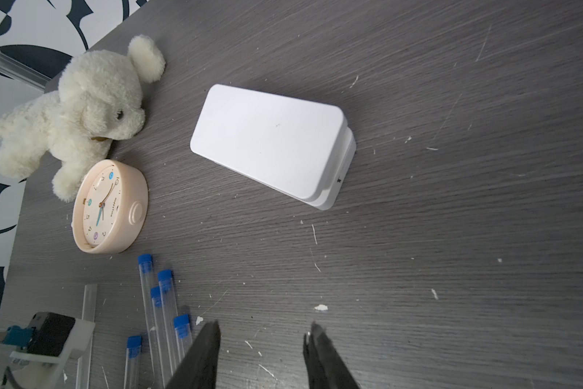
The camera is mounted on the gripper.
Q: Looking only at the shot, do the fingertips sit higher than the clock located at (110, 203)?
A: No
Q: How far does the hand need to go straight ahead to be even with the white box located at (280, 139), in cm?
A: 12.5 centimetres
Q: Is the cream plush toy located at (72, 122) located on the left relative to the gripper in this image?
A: Yes
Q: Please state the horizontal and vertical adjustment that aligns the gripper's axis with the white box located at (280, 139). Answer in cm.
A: Right: 0.7 centimetres, up: 3.9 centimetres
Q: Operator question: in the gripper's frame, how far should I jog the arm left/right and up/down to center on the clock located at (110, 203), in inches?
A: Left: 8.6 inches, down: 2.8 inches
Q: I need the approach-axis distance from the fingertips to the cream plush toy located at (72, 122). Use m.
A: 0.242 metres
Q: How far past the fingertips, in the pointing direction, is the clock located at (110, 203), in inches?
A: 9.0 inches
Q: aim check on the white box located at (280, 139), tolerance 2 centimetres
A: No
